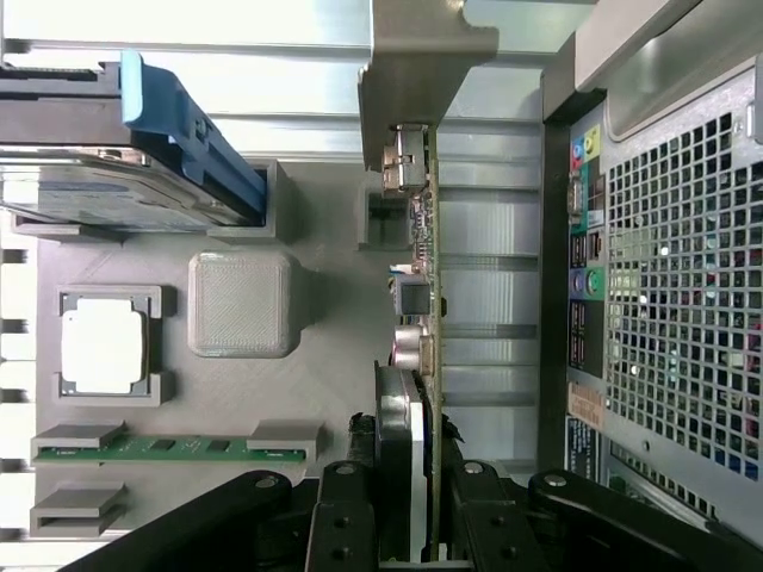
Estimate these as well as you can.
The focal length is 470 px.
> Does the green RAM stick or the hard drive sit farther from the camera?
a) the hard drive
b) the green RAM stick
b
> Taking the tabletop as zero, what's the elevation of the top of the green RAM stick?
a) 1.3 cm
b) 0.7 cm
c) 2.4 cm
c
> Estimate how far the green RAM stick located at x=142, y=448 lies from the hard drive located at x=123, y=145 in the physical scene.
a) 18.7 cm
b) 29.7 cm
a
